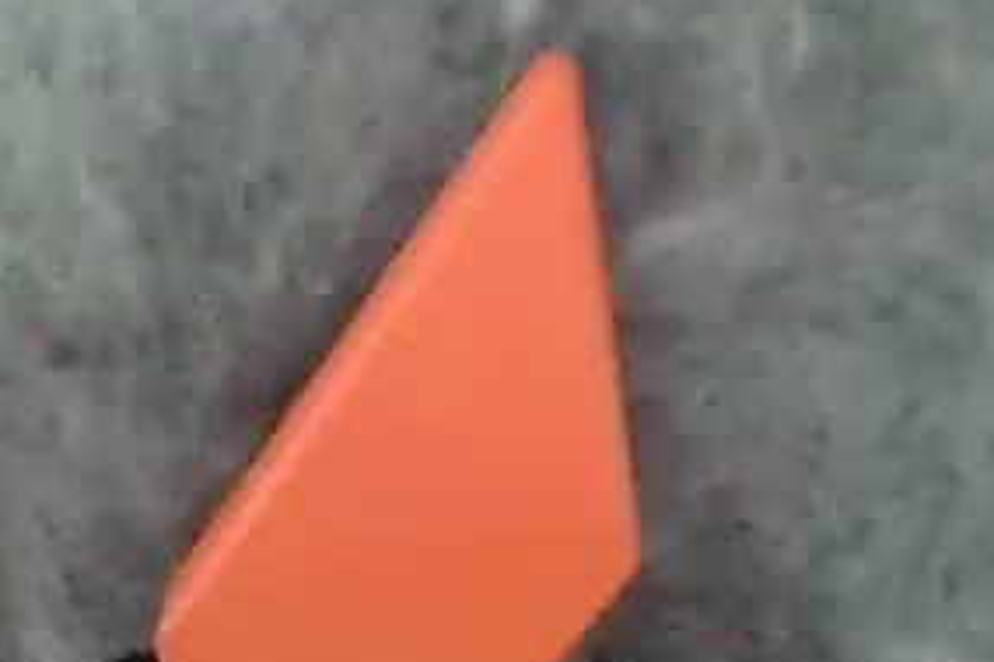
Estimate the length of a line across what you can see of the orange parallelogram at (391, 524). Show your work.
Real span ≈ 2.5 cm
Edges: (270, 440), (572, 649)
Span in the image = √((572 - 270)² + (649 - 440)²) = 367 px
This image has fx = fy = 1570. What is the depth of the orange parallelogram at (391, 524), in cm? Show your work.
Depth = focal length · real span / span in the image = 1570 · 2.5 / 367 = 10.7 cm
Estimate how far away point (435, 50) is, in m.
0.106
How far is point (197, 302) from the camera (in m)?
0.112
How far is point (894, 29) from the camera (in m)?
0.104
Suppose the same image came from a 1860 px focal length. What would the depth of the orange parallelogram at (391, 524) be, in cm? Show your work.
Depth = focal length · real span / span in the image = 1860 · 2.5 / 367 = 12.7 cm
